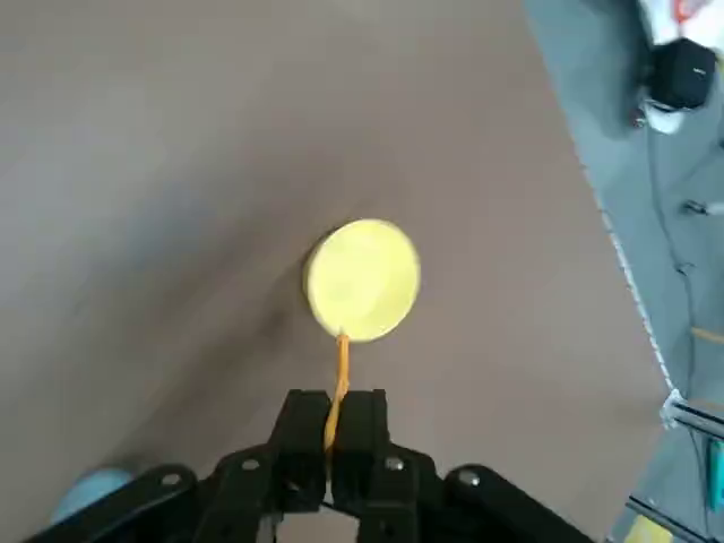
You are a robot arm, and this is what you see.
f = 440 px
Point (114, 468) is zero centimetres above the work surface.
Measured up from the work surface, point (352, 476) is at thirty-two centimetres.
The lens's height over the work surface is forty-one centimetres.
